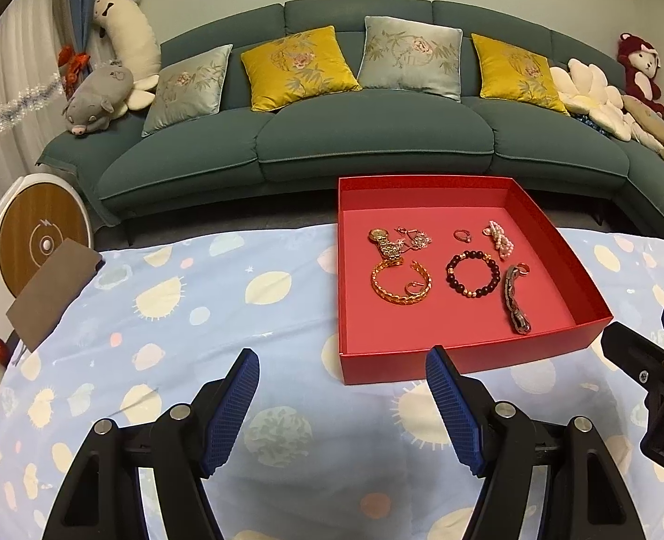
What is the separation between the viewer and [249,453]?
6.88 inches

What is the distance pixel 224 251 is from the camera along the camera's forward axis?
33.9 centimetres

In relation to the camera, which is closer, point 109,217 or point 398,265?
point 398,265

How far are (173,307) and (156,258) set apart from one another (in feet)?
0.339

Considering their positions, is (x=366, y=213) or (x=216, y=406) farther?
(x=366, y=213)

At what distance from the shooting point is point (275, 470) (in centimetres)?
16.5

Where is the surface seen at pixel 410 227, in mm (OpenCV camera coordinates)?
(94, -52, 342)

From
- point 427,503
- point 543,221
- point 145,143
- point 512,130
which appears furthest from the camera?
point 145,143

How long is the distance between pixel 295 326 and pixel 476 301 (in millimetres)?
171

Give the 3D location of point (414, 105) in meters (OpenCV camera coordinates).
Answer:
(0.257, -0.527, 0.798)

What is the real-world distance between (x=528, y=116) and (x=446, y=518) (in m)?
1.106

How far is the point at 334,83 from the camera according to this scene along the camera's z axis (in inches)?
36.82

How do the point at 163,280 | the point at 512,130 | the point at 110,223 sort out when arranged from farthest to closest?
the point at 110,223 > the point at 512,130 > the point at 163,280

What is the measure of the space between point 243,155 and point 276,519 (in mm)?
839

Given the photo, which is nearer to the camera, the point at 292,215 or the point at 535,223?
the point at 535,223

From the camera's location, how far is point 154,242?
109.4cm

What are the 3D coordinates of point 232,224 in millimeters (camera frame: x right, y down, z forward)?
(-396, -182, 1099)

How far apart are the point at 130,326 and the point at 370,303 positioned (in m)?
0.266

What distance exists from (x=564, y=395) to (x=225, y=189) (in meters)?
0.953

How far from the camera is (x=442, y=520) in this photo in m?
0.125

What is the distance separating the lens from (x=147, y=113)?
1.038 meters

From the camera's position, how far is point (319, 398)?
0.669 feet

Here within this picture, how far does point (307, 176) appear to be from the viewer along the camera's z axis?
2.695 feet
